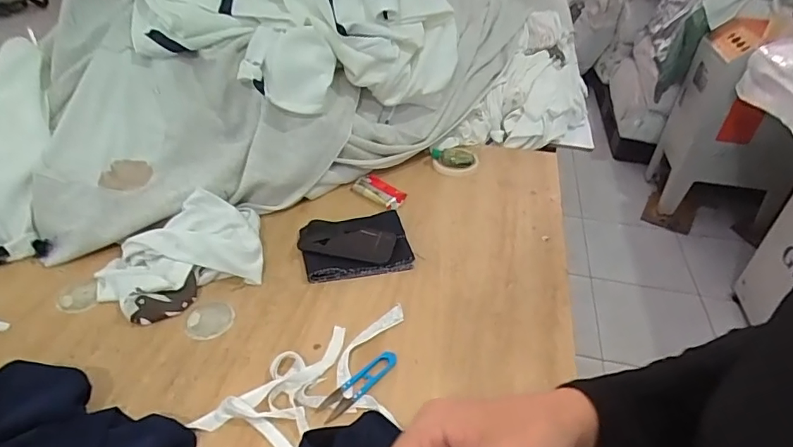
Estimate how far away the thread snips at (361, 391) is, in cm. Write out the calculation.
Endpoints: (325, 421), (397, 360)
Real span ≈ 11.5 cm
Span in pixels = sqrt((397 - 325)^2 + (421 - 360)^2) = 94 px
Focal length ≈ 490 px
Depth = focal length * real span / span in pixels = 490 * 11.5 / 94 = 59.9 cm
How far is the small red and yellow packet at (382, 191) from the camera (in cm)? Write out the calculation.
Endpoints: (357, 179), (402, 204)
Real span ≈ 9.5 cm
Span in pixels = sqrt((402 - 357)^2 + (204 - 179)^2) = 51 px
Depth = focal length * real span / span in pixels = 490 * 9.5 / 51 = 91.3 cm
